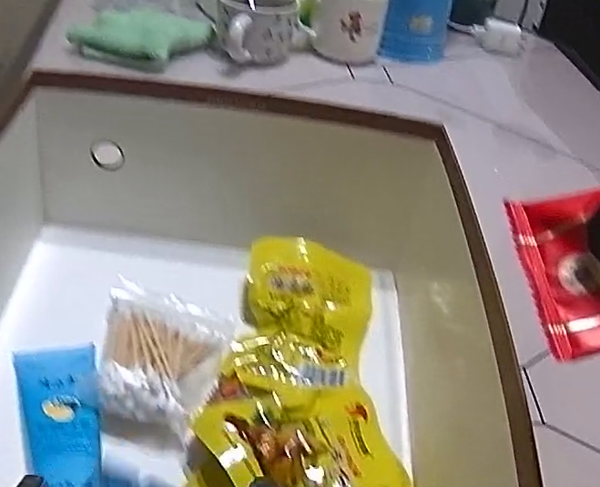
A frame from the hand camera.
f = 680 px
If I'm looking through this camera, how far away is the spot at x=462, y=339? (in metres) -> 0.312 metres
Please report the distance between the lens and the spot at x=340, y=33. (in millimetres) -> 719 millimetres
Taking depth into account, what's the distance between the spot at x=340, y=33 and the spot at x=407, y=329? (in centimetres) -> 41.6 centimetres
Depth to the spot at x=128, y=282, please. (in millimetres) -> 412 millimetres
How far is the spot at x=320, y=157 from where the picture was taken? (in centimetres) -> 41.1 centimetres
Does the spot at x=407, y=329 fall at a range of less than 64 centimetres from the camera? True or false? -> true
